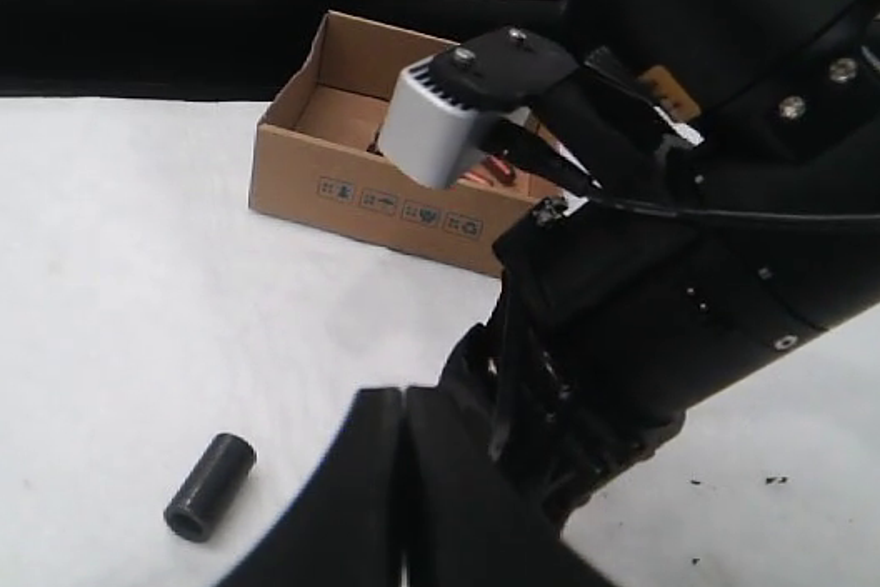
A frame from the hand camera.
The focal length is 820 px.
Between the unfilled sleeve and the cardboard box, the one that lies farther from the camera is the cardboard box.
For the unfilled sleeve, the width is 18 millimetres.
